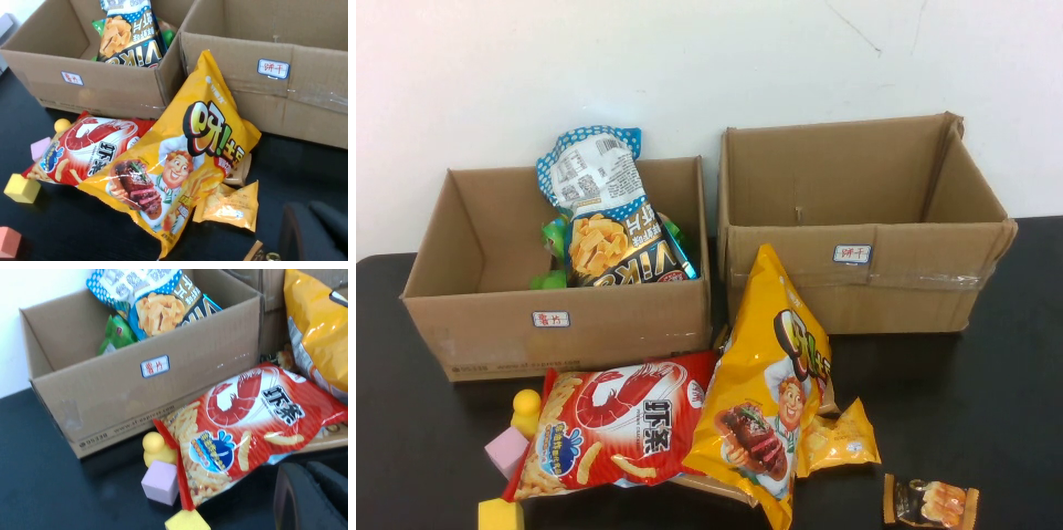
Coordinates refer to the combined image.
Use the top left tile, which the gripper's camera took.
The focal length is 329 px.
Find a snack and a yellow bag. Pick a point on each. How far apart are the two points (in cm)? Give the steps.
Snack: pixel (131, 35), depth: about 56.3 cm
Yellow bag: pixel (184, 158), depth: about 41.8 cm
Difference in the image plane: about 21.7 cm
Depth difference = 56.3 - 41.8 = 14.5 cm
Total distance = sqrt(difference in the image plane^2 + depth difference^2) = sqrt(21.7^2 + 14.5^2) = 26.1 cm
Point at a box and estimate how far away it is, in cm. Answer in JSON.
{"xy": [115, 92], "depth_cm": 54.6}
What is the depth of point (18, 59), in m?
0.552
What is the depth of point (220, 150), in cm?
45.9
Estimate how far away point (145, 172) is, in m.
0.398
